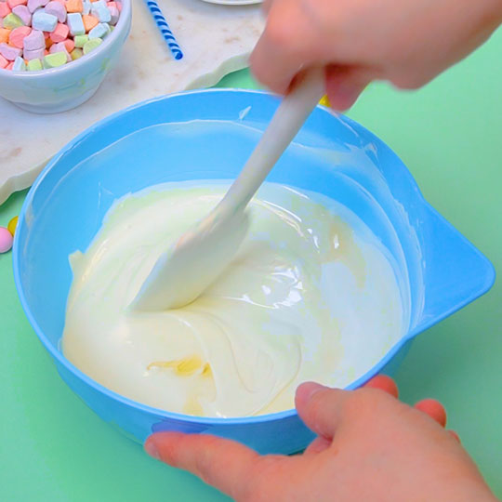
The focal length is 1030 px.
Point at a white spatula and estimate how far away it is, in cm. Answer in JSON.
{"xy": [228, 214], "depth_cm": 50.8}
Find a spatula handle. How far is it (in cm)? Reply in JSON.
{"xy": [276, 138], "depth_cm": 46.6}
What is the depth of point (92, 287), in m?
0.557
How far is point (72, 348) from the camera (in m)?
0.520
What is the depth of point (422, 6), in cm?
37.3
